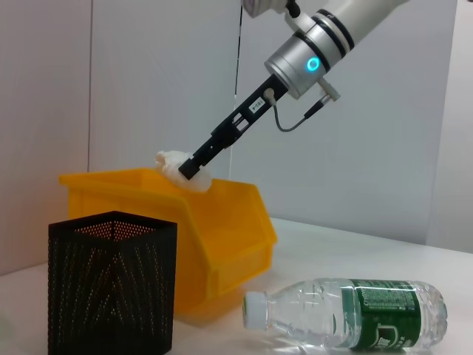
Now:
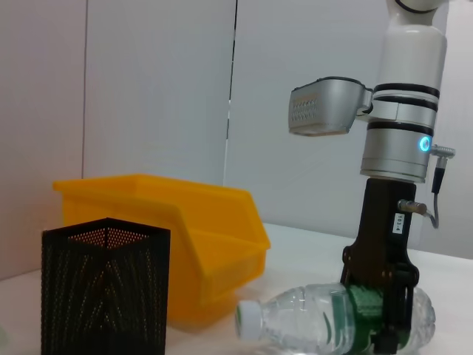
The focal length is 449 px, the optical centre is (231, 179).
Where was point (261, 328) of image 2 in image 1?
[267, 318]
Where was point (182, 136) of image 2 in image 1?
[187, 130]
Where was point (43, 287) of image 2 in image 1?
[50, 280]
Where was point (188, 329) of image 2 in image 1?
[195, 322]
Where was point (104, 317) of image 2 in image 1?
[111, 310]
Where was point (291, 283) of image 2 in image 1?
[298, 277]
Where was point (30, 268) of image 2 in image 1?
[37, 262]
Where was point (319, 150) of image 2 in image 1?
[326, 144]
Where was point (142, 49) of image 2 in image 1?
[147, 42]
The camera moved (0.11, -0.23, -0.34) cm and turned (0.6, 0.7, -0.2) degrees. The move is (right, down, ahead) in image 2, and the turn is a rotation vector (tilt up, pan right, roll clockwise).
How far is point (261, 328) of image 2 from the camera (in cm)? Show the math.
Same point in image 1: (267, 318)
Lens distortion: small
Without the rotation = (267, 318) rotated by (-0.6, -0.7, 0.2) degrees = (261, 323)
Shift in y = 323 - 328 = -5 px, too small to triangulate
Depth: about 39.4 cm
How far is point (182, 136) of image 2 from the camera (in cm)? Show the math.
Same point in image 1: (187, 130)
Lens distortion: small
Without the rotation = (187, 130) rotated by (-0.6, -0.7, 0.2) degrees = (182, 135)
Shift in y = 135 - 136 = -1 px, too small to triangulate
Depth: about 81.9 cm
